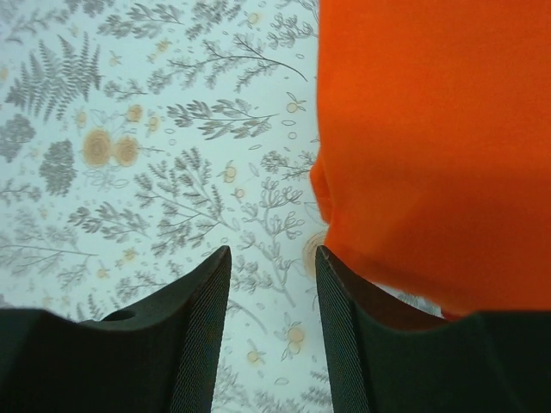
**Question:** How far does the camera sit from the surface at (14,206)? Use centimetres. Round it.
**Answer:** 39 centimetres.

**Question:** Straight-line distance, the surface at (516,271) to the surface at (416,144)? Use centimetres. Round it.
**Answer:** 6 centimetres.

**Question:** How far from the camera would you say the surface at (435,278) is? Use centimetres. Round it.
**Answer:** 13 centimetres.

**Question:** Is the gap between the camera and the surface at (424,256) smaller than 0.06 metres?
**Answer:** No.

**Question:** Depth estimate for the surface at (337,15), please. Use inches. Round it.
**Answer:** 6 inches.

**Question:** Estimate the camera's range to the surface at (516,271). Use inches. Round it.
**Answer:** 5 inches.

